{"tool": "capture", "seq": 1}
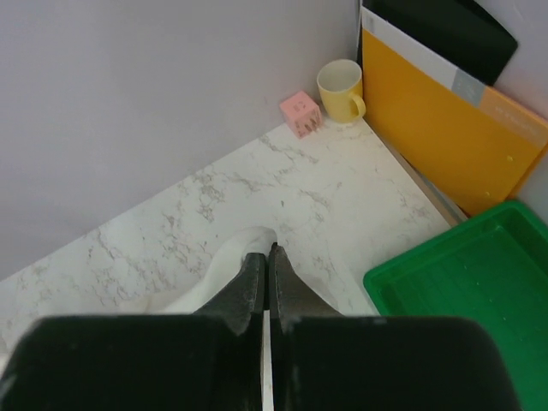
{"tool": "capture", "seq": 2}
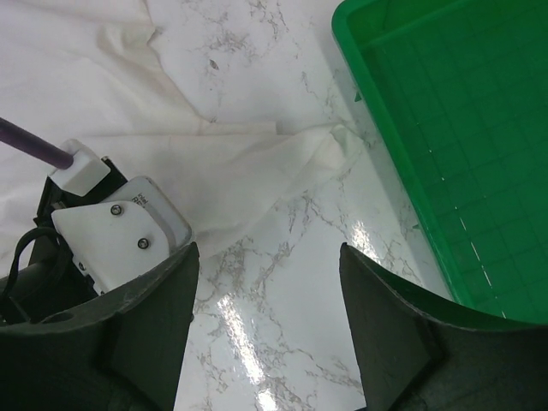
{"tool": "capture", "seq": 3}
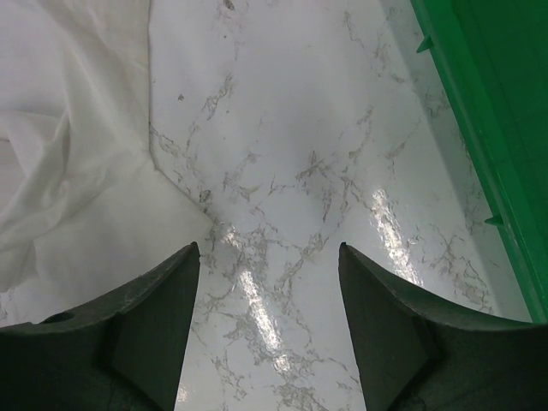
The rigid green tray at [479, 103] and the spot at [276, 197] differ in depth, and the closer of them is the rigid green tray at [479, 103].
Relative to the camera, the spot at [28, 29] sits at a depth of 29 cm.
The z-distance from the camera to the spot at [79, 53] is 29 cm.
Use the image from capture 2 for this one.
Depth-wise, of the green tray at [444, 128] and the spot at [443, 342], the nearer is the spot at [443, 342].
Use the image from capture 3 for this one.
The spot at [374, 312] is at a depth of 10 cm.
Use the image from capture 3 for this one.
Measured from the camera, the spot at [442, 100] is 23 cm away.
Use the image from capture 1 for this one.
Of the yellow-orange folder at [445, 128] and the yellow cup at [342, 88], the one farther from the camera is the yellow cup.
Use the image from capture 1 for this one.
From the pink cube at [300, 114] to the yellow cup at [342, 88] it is 9 cm.
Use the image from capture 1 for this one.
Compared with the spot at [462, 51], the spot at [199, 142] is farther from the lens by 28 cm.
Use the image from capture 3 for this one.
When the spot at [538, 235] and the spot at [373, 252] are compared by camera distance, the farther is the spot at [373, 252].
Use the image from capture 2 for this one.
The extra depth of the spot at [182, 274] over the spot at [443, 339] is 6 cm.
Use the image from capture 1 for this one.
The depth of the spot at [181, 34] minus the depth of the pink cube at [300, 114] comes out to -15 cm.
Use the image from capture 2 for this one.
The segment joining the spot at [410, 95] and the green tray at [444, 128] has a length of 4 cm.
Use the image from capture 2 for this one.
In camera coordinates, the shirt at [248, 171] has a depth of 33 cm.
